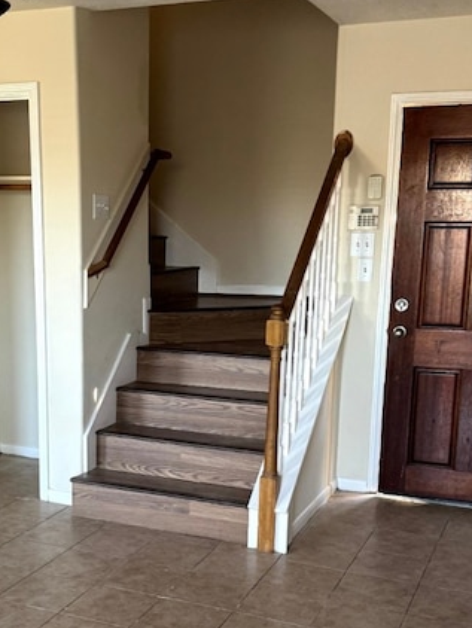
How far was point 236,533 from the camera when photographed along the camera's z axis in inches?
154

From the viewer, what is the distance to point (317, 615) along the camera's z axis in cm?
320

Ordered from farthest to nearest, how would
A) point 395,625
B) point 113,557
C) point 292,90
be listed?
point 292,90 → point 113,557 → point 395,625

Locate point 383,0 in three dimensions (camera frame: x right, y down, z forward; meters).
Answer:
(0.64, -1.37, 4.08)

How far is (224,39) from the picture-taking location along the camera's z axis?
5.90 m

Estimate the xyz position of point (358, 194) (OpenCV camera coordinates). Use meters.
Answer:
(0.62, -0.61, 4.64)

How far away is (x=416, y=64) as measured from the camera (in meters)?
4.47

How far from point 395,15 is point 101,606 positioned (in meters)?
3.05

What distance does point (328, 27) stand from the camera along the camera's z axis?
5.68 m

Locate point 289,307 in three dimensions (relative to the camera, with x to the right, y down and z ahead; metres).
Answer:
(0.23, -0.02, 3.81)

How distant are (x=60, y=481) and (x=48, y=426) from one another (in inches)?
11.8

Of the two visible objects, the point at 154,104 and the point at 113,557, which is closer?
the point at 113,557

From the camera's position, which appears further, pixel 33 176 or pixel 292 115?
pixel 292 115

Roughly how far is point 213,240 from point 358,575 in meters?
2.95

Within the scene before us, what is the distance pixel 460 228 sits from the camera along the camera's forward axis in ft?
14.7

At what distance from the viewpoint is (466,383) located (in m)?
4.50

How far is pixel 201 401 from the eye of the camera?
4.47m

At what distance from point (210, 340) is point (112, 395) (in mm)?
727

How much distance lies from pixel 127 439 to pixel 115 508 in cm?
39

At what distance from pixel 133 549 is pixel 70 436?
2.76ft

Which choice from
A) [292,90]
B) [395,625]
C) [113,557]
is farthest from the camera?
[292,90]

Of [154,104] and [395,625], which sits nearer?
[395,625]

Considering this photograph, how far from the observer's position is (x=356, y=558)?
3.77m
